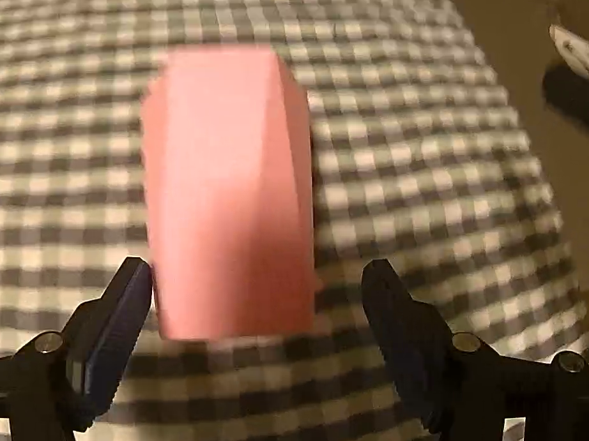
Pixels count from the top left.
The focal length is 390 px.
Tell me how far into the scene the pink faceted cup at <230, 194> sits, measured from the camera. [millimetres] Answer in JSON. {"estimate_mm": 123}
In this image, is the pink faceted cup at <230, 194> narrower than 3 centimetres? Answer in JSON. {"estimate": false}
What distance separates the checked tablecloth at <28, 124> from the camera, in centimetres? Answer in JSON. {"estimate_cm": 18.1}
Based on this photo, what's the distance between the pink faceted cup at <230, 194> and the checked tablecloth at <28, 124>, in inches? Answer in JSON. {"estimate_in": 5.1}
